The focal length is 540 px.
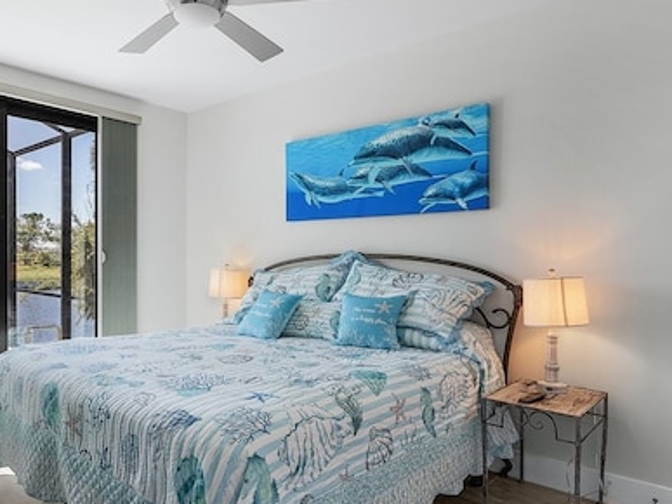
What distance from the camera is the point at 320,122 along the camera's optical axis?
4.06 metres

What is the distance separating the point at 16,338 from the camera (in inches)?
153

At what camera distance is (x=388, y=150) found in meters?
3.65

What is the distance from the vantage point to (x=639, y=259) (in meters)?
2.86

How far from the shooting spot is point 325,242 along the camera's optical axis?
4.01 metres

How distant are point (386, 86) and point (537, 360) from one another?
1990 mm

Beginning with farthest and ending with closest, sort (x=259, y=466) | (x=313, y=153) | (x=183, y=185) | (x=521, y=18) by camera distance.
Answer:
(x=183, y=185) → (x=313, y=153) → (x=521, y=18) → (x=259, y=466)

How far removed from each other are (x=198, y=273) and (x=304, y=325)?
1.99 m

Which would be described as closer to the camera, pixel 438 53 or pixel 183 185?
pixel 438 53

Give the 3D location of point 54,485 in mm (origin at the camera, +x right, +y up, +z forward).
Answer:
(-1163, -965, 2095)

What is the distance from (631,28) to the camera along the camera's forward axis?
9.51 feet

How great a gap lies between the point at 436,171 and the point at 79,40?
2.44m

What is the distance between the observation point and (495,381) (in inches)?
116

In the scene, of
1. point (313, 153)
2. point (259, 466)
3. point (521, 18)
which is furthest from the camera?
point (313, 153)

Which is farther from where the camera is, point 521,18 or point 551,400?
point 521,18

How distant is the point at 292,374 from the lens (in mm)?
2268

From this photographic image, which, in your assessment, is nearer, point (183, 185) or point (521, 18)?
point (521, 18)

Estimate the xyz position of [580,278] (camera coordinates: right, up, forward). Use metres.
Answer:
(1.21, -0.13, 2.86)

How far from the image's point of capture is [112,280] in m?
4.42

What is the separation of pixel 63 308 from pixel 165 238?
3.64 ft

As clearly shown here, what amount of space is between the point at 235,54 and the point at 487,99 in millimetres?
1688

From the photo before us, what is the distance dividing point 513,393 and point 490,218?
3.48 feet

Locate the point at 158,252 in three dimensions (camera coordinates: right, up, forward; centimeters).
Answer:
(-165, -1, 481)
